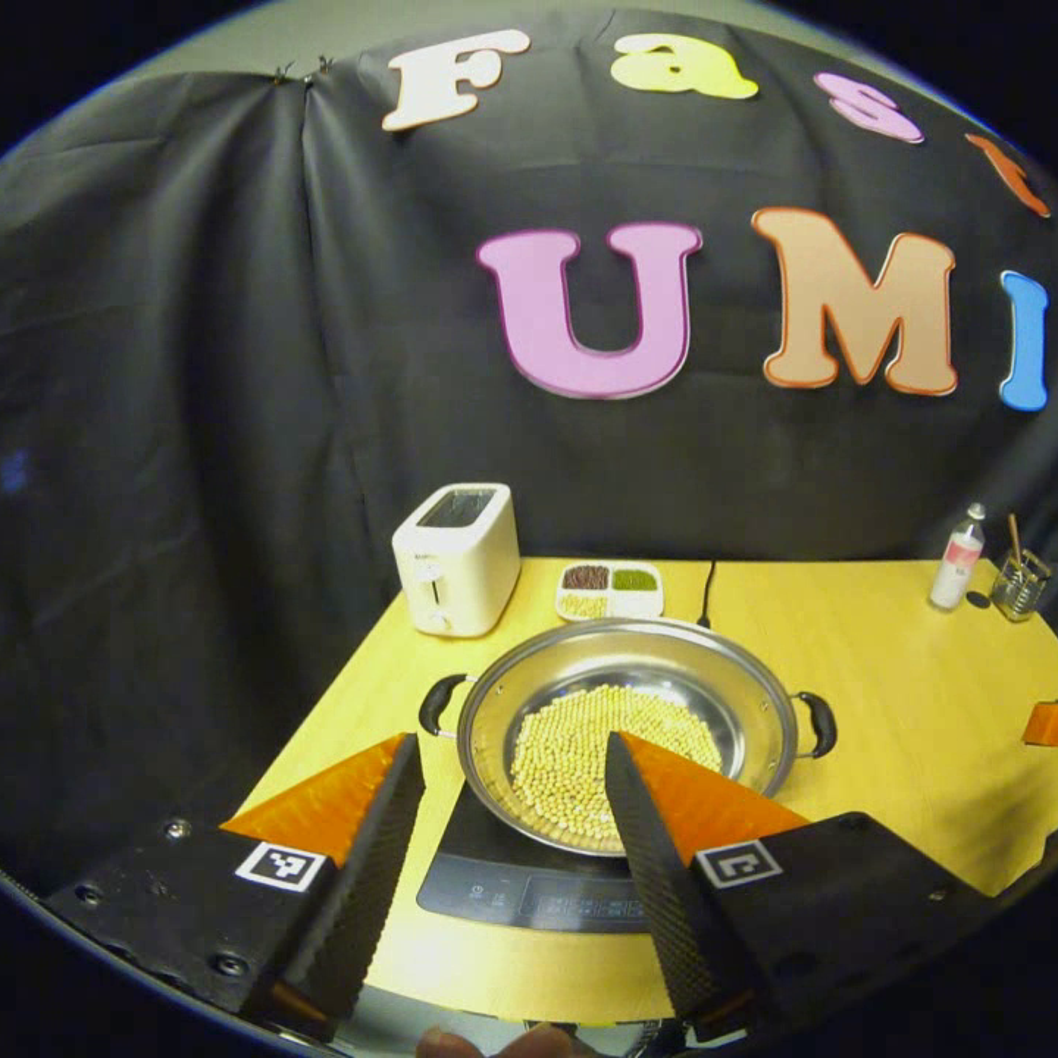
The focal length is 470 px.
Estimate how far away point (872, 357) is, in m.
0.465
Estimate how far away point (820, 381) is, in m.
0.513
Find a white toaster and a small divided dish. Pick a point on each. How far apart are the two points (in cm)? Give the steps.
White toaster: at (454, 541), depth ≈ 57.4 cm
Small divided dish: at (604, 589), depth ≈ 68.3 cm
Difference in the image plane ≈ 22.4 cm
Depth difference = 68.3 - 57.4 = 10.9 cm
Distance = √(difference in the image plane² + depth difference²) = √(22.4² + 10.9²) = 24.9 cm
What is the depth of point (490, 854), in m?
0.287
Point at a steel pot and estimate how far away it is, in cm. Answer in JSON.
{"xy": [669, 659], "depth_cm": 40.8}
